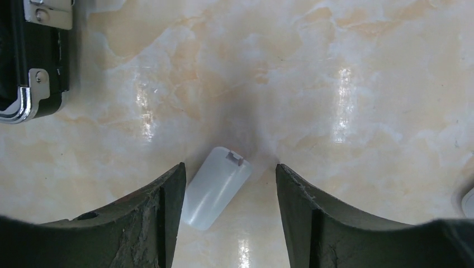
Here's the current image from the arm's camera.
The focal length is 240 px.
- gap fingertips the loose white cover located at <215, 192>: 1.8 cm
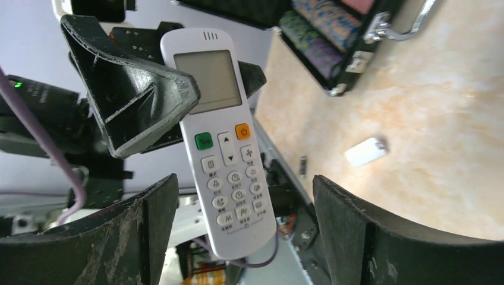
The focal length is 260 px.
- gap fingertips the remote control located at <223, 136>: 2.9 cm
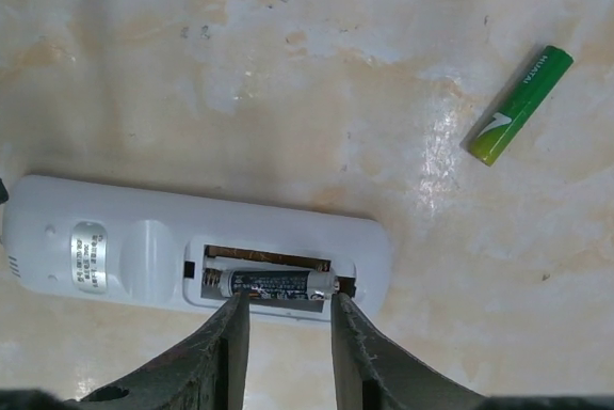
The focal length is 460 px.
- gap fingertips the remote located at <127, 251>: 6.0 cm
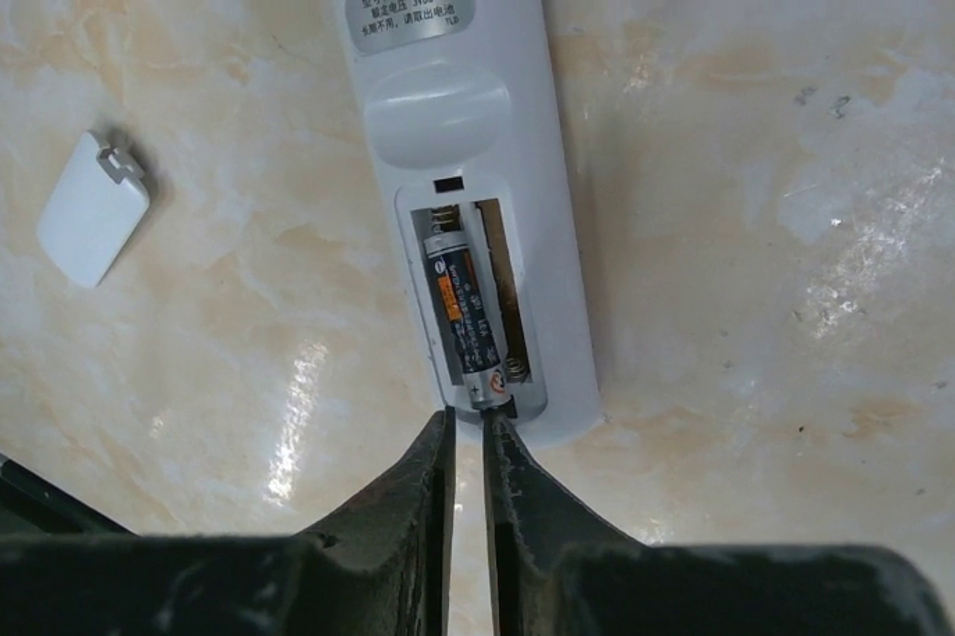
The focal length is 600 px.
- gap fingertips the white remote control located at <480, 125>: 6.9 cm
